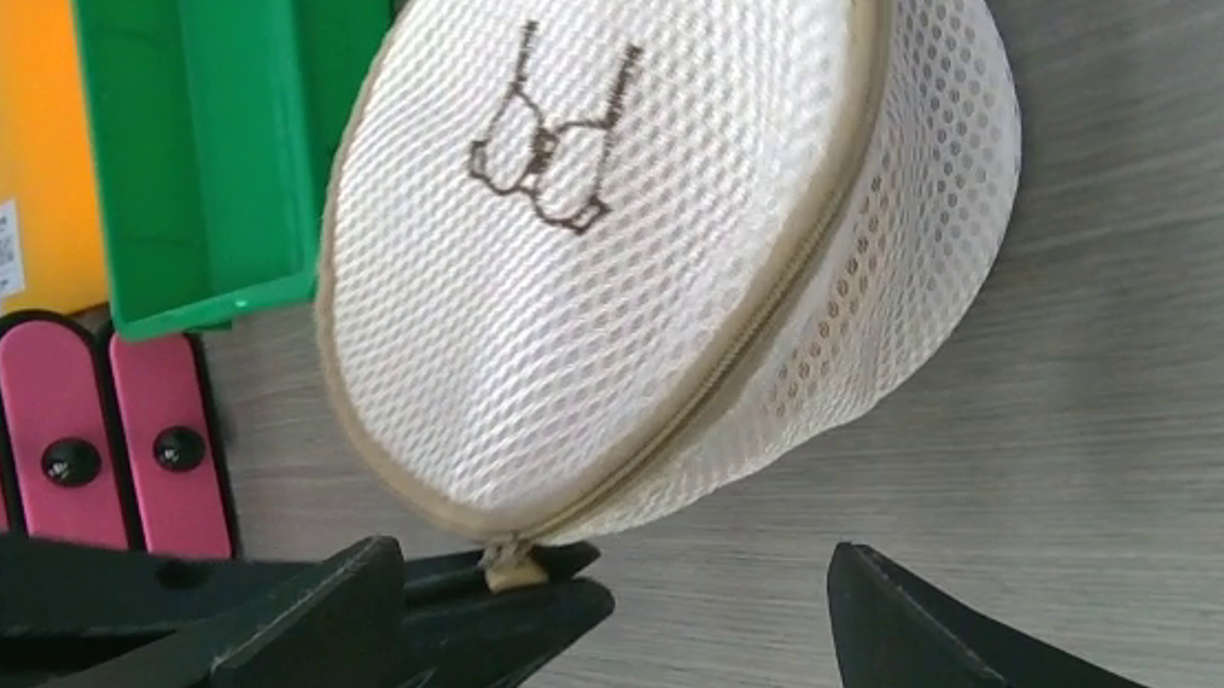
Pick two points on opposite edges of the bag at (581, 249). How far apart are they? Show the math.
True span ≈ 17.0 cm
Edges: (323, 249), (997, 249)
Span in the image = 997 - 323 = 674 px
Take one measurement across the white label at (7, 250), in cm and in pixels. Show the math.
True span ≈ 7.1 cm
Edges: (3, 204), (12, 294)
Span in the image = sqrt((12 - 3)^2 + (294 - 204)^2) = 90 px
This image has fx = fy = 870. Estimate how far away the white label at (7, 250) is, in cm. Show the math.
Depth = focal length * true span / span in the image = 870 * 7.1 / 90 = 68.6 cm
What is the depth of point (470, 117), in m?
0.20
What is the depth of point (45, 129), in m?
0.62
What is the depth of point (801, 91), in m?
0.14
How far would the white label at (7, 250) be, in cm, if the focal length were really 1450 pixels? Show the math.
Depth = focal length * true span / span in the image = 1450 * 7.1 / 90 = 114.4 cm
